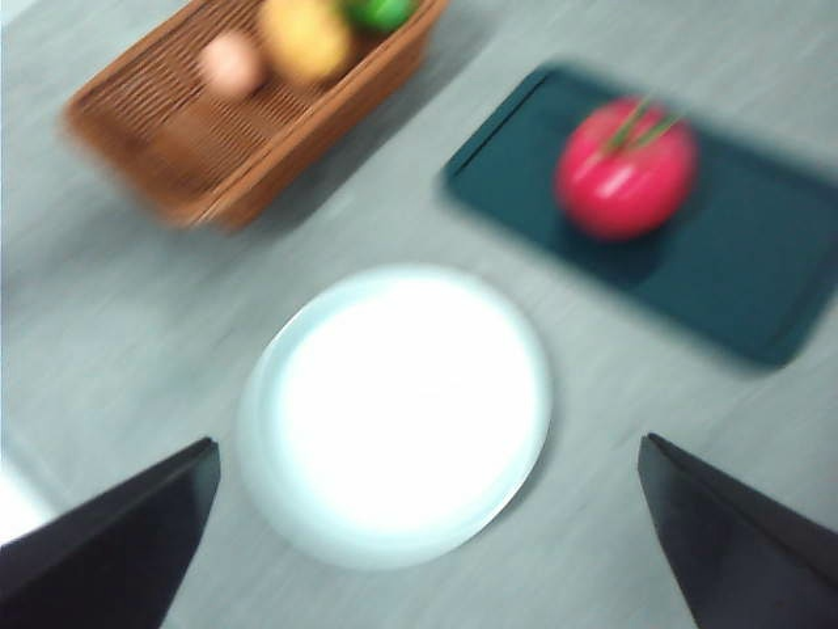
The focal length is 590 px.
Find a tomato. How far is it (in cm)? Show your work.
Pixel: (626, 164)
Edge pixels: (567, 142), (684, 201)
Span in pixels = √((684 - 567)² + (201 - 142)²) = 131 px
Actual span ≈ 8.2 cm
Distance = focal length × actual span / span in pixels = 590 × 8.2 / 131 = 36.9 cm
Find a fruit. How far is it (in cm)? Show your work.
Pixel: (307, 36)
Edge pixels: (265, 42), (352, 42)
Span in pixels = 352 - 265 = 87 px
Actual span ≈ 7.2 cm
Distance = focal length × actual span / span in pixels = 590 × 7.2 / 87 = 48.8 cm
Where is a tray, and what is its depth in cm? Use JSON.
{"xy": [743, 265], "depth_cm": 38.1}
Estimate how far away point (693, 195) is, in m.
0.410
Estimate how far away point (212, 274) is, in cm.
45.1
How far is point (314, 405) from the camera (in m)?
0.387
